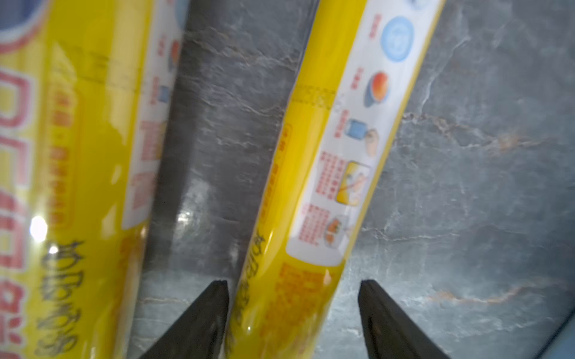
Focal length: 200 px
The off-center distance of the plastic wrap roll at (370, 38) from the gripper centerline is 24 mm to the right.
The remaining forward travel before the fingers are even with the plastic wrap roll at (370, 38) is 7 mm.
